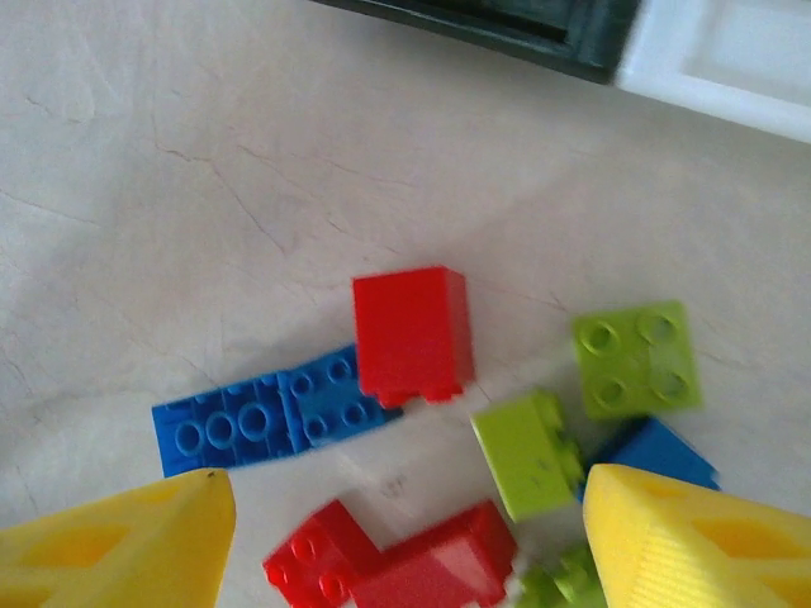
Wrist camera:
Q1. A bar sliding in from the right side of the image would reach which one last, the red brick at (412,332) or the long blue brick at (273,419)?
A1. The long blue brick

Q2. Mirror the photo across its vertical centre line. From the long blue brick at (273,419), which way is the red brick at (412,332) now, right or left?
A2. Left

